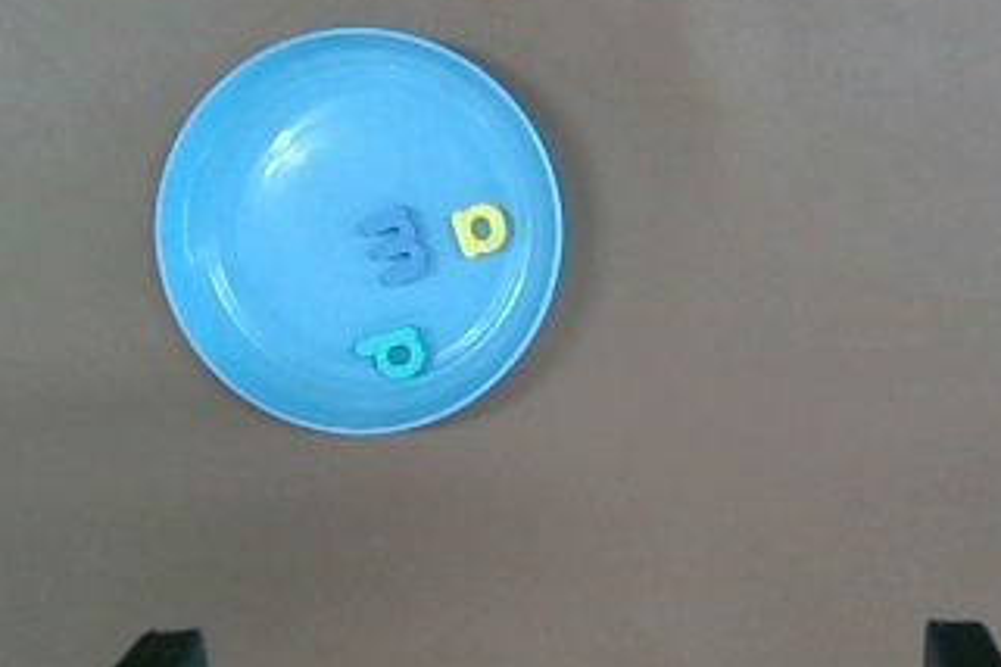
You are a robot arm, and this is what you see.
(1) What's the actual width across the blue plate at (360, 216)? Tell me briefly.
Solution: Roughly 19.7 cm.
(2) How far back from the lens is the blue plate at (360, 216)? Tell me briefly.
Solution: The camera is 60.7 cm from the blue plate at (360, 216).
